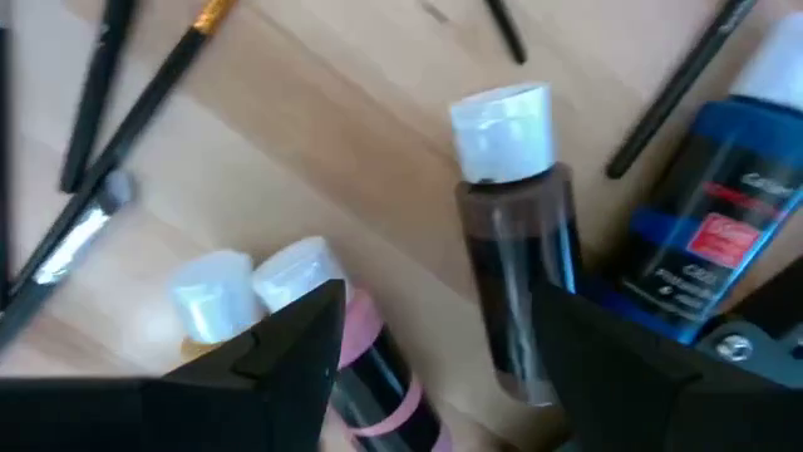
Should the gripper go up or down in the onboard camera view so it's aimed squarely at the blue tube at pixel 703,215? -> Up, in its own frame.
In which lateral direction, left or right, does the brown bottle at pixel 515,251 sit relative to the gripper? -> The answer is right.
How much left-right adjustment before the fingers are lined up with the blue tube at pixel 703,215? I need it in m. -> 0.075 metres to the right or so.
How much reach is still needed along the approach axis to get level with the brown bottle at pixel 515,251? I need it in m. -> Estimated 0.010 metres.
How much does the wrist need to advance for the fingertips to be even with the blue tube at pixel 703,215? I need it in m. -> 0.013 metres along the approach axis.
